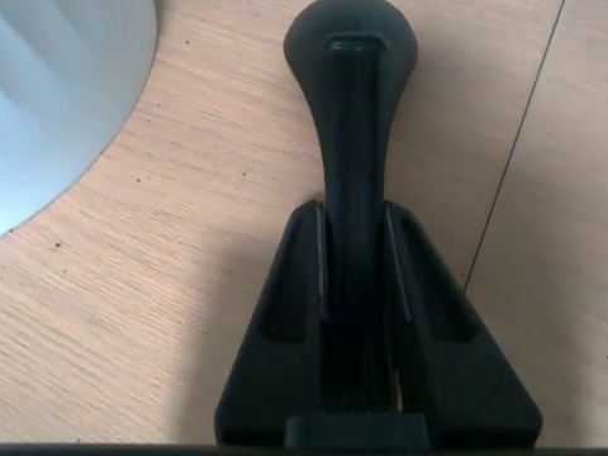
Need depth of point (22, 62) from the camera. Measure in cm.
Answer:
The camera is 11.9 centimetres from point (22, 62).
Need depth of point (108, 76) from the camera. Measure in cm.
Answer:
The camera is 14.2 centimetres from point (108, 76).
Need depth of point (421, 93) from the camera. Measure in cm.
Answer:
The camera is 13.5 centimetres from point (421, 93).
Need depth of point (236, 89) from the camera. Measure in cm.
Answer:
The camera is 14.8 centimetres from point (236, 89).
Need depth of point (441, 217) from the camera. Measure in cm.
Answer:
The camera is 12.5 centimetres from point (441, 217).
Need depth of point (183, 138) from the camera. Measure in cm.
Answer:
The camera is 14.7 centimetres from point (183, 138).
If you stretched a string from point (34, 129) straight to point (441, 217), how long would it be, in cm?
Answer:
Somewhere around 12.8 centimetres.
